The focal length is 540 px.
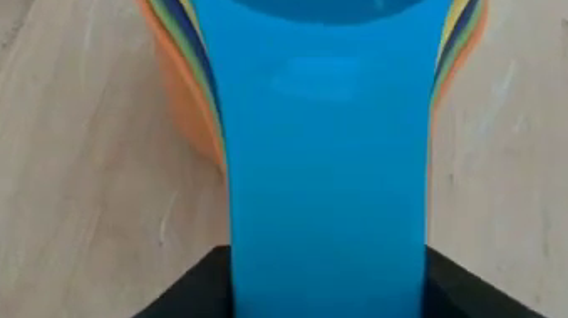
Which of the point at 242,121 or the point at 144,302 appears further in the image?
the point at 144,302

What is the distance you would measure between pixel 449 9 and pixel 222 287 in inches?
2.41

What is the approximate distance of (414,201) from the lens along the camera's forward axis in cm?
8.5

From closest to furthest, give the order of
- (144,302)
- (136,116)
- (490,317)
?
1. (490,317)
2. (144,302)
3. (136,116)

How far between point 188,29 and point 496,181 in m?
0.109

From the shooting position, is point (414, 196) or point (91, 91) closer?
point (414, 196)

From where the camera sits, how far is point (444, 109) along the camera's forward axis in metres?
0.176

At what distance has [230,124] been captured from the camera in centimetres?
8.5

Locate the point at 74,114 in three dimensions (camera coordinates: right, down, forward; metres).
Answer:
(-0.063, -0.013, 0.161)

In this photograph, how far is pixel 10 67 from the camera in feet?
0.547

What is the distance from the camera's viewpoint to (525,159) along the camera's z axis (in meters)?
0.170

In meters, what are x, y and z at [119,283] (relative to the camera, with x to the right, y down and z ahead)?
(-0.043, 0.032, 0.138)

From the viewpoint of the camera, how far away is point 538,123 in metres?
0.178

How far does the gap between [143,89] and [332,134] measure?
9.9 cm

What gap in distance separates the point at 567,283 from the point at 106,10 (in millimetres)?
164

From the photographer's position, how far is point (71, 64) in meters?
0.170

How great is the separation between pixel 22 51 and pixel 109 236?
0.235ft

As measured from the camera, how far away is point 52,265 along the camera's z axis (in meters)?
0.139

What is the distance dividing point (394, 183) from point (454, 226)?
8.0 centimetres

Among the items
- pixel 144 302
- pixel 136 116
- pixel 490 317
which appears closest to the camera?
pixel 490 317

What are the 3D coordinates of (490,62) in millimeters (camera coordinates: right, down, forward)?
(69, -32, 188)

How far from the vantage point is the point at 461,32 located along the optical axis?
4.07 inches
